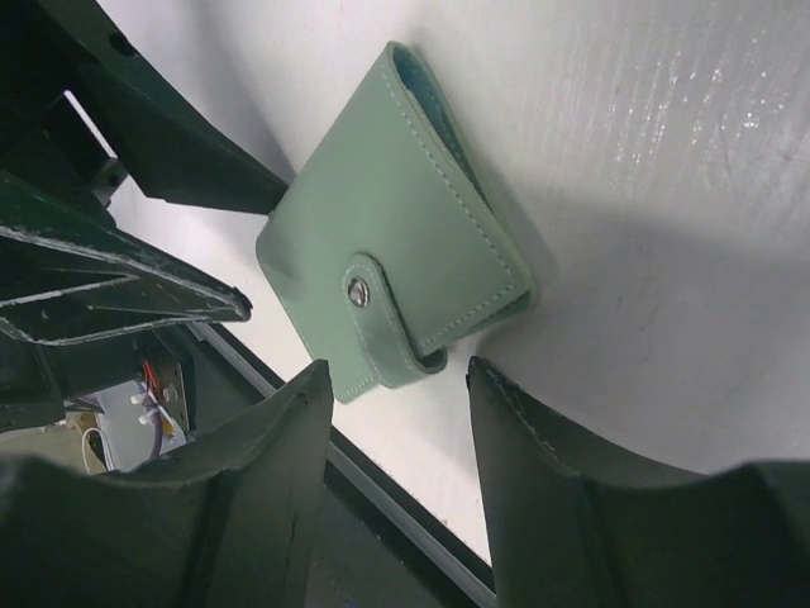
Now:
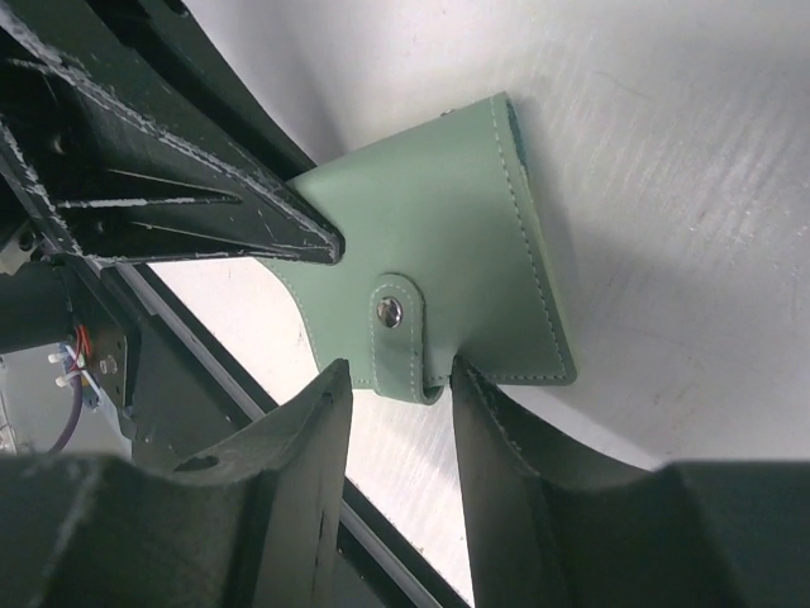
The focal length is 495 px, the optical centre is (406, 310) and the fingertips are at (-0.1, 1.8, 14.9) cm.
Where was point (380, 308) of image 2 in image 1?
[351, 290]
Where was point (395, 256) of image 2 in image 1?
[351, 237]
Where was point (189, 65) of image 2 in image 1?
[137, 94]
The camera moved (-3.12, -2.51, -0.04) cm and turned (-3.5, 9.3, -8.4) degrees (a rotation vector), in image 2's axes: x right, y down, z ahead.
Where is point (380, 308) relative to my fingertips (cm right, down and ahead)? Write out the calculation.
Same point in image 1: (351, 290)
Lens distortion: small
Without the rotation = (351, 290) rotated by (3.5, -9.3, 8.4) degrees = (273, 244)
Disparity in x = 273 - 380 = -107 px
Pixels from centre = 273 - 406 = -133 px
Depth = (focal length · move right - pixels from centre · move ahead) / disparity = (495 · (-3.12) - (-133) · (-0.04)) / (-107) = (-1544.4 - 5.32) / (-107) = -1549.72 / (-107) = 14.5 cm
Right of the camera = (x - centre x) · depth / focal length = (380 - 406) · 14.5 / 495 = -0.8 cm
Down from the camera = (y - centre y) · depth / focal length = (308 - 310) · 14.5 / 495 = -0.1 cm
Offset = (right, down, depth) - fingertips = (-0.8, -0.1, 14.5) - (-0.1, 1.8, 14.9) = (-0.7, -1.9, -0.4) cm
Between the fingers? maybe
